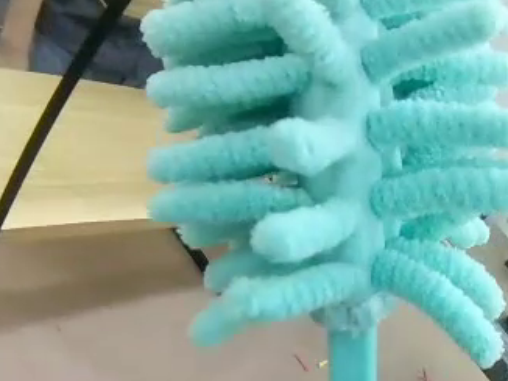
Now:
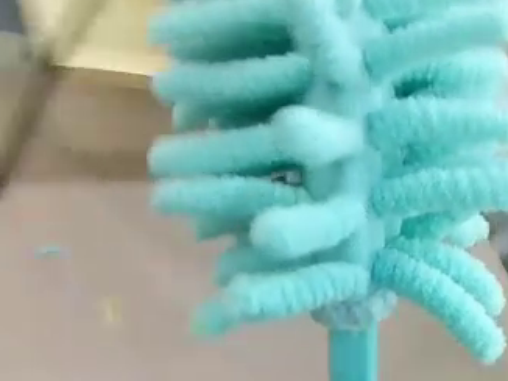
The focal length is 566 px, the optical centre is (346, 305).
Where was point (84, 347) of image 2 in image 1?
out of view
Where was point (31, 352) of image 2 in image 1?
out of view
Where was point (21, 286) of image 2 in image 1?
out of view
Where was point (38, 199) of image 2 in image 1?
out of view
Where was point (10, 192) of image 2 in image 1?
out of view
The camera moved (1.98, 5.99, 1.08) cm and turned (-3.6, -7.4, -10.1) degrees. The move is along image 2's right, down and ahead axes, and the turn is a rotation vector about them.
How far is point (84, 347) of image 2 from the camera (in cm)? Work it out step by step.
Same point in image 1: out of view, so can't triangulate
Depth ≈ 43.4 cm
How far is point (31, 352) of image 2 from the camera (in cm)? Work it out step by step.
Same point in image 1: out of view, so can't triangulate
Depth ≈ 39.6 cm
